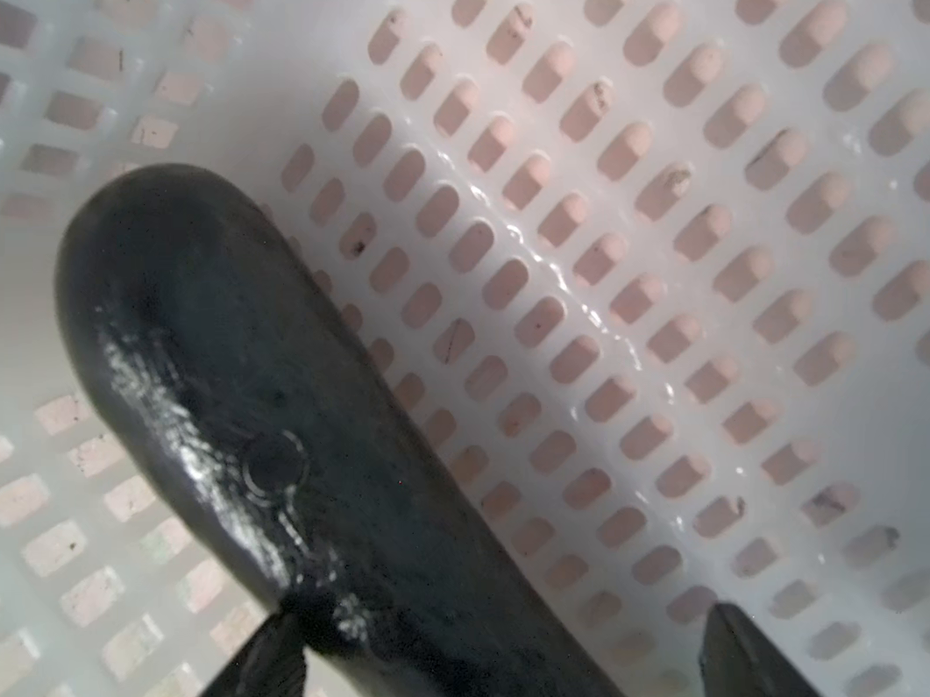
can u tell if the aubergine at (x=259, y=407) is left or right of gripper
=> left
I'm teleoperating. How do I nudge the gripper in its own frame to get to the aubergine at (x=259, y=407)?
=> 3.6 cm left; 3.1 cm up; 1.6 cm forward
